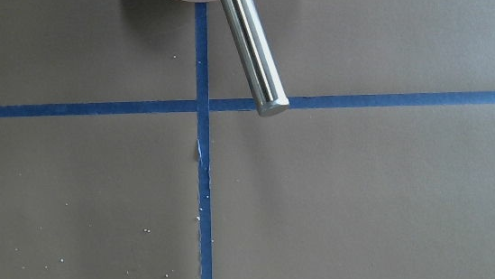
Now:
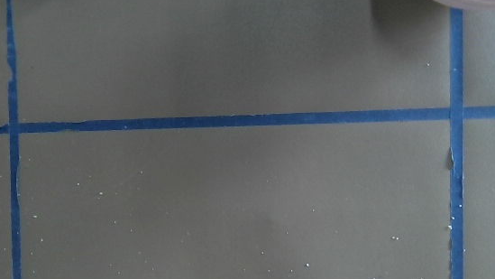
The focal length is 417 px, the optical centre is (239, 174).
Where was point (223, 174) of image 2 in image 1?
out of view
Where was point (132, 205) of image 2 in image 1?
out of view
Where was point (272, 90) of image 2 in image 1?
[23, 81]
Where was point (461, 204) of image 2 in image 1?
[208, 195]
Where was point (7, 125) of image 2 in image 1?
out of view
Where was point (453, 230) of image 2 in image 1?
[201, 221]
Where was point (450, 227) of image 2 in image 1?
[198, 219]
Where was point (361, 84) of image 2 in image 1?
[111, 75]
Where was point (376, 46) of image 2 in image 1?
[125, 38]
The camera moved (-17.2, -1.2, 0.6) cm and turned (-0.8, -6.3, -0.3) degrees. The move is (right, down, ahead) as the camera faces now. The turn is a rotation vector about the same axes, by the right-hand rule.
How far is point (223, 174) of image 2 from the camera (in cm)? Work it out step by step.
In image 1: out of view, so can't triangulate
Depth ~ 37.3 cm
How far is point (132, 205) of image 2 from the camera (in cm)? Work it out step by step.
In image 1: out of view, so can't triangulate
Depth ~ 38.6 cm
